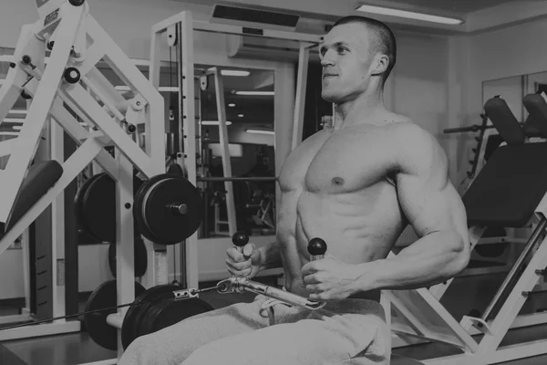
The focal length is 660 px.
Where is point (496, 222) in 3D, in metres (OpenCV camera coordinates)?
(1.23, 0.22, 3.64)

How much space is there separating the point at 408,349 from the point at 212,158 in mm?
2858

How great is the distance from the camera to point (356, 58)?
153cm

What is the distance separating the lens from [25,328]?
153 inches

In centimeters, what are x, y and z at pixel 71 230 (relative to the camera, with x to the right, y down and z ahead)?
(-128, 30, 418)

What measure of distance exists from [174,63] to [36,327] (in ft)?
7.44

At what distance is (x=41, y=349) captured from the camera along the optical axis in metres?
3.57

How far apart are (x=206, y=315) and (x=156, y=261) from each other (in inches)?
63.0

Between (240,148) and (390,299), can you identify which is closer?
(390,299)

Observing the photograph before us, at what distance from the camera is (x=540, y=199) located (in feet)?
11.8

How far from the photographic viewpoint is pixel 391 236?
145cm

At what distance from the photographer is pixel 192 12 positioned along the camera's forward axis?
5.60 metres

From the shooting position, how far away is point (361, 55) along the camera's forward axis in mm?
1526

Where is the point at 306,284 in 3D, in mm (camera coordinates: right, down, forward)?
(62, 188, 1226)

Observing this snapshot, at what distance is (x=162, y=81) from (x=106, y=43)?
2.62 meters

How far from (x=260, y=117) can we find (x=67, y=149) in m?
2.16

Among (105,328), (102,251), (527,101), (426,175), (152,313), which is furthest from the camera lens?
(102,251)

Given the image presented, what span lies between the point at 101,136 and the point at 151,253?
0.58 metres

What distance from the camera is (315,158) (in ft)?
5.10

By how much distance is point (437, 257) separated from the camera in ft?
4.23

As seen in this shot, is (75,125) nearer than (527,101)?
Yes

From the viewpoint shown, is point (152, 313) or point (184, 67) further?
point (184, 67)

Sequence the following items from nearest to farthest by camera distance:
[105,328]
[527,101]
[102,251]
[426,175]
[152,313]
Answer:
[426,175]
[152,313]
[105,328]
[527,101]
[102,251]
